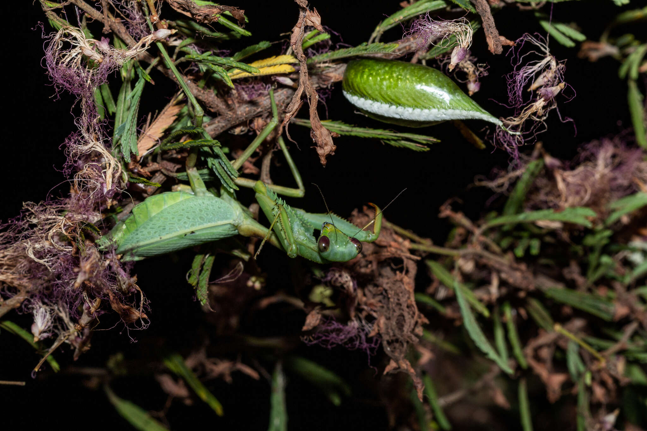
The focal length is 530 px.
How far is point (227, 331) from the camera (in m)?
0.125
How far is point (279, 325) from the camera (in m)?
0.138
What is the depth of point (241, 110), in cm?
9.1
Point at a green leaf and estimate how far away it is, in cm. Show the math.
Pixel: (376, 134)
Edge pixels: (292, 119), (438, 141)
Size in pixels = √((438 - 292)² + (141 - 119)²) = 148 px
True size ≈ 2.6 cm
Depth = focal length · true size / size in pixels = 530 · 2.6 / 148 = 9.3 cm
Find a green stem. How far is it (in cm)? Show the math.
Pixel: (183, 85)
Edge pixels: (158, 41), (201, 126)
Size in pixels = √((201 - 158)² + (126 - 41)²) = 95 px
True size ≈ 1.4 cm
Depth = focal length · true size / size in pixels = 530 · 1.4 / 95 = 7.8 cm
